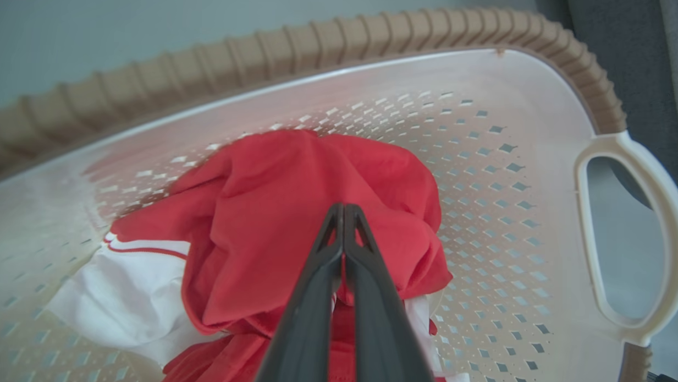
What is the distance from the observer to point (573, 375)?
0.148 m

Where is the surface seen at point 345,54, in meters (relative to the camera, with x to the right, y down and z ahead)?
(0.002, -0.041, 0.081)

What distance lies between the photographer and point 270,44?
0.069 m

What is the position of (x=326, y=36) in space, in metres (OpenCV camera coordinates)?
(-0.003, -0.042, 0.074)

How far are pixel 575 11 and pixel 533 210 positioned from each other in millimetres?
243

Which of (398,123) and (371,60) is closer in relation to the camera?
(371,60)

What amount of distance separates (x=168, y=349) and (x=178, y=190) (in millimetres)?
113

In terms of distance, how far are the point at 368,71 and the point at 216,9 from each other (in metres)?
0.162

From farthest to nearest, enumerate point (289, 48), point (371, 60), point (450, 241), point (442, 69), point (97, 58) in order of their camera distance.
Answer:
1. point (450, 241)
2. point (97, 58)
3. point (442, 69)
4. point (371, 60)
5. point (289, 48)

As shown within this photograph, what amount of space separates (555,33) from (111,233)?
0.228 m

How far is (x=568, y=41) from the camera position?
0.330 ft

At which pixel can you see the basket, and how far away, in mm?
[513,158], 158 mm

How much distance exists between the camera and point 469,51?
0.105 metres

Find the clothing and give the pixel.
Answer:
(265,212)

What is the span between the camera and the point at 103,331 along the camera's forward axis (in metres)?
0.144

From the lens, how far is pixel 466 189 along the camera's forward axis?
0.197 meters

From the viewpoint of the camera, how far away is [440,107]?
160mm

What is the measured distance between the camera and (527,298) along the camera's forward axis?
180 mm

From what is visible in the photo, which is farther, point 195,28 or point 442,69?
point 195,28
